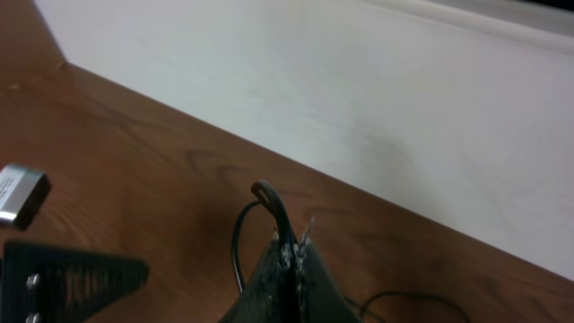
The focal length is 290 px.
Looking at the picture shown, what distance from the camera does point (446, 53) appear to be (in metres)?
0.362

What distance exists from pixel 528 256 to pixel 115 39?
951mm

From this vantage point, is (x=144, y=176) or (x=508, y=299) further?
(x=144, y=176)

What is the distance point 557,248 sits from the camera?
48.4 centimetres

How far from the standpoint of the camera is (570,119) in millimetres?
350

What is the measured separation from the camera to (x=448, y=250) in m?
0.534

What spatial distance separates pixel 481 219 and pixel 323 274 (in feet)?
1.872

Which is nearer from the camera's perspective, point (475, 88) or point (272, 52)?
point (475, 88)

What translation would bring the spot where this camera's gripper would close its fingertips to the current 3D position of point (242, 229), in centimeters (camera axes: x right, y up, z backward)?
(-7.7, -9.2, -44.1)

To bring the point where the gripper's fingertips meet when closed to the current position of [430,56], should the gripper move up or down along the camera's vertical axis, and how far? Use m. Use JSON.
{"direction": "up", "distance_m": 0.169}

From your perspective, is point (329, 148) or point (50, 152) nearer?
point (329, 148)

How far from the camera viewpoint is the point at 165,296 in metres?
0.455

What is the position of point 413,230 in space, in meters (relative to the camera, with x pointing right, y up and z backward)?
(0.249, -0.135, -0.557)

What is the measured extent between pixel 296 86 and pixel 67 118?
1.862 feet

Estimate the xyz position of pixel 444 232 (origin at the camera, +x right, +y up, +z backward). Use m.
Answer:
(0.308, -0.140, -0.557)

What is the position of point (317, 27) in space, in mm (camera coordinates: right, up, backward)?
(48, 190, -415)

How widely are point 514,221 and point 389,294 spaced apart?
0.246 metres

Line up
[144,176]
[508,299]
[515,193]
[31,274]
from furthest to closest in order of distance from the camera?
[144,176], [508,299], [515,193], [31,274]

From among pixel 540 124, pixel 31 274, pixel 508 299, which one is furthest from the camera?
pixel 508 299

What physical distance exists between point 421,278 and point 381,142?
24.5cm

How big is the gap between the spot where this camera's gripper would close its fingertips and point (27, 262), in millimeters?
171

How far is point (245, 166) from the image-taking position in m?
0.630

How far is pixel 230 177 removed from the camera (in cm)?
61.0

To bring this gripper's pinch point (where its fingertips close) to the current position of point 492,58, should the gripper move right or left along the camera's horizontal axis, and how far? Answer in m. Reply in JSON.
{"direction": "right", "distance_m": 0.248}

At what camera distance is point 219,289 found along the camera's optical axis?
467mm

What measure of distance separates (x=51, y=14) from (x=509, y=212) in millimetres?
1072

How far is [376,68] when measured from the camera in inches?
16.40
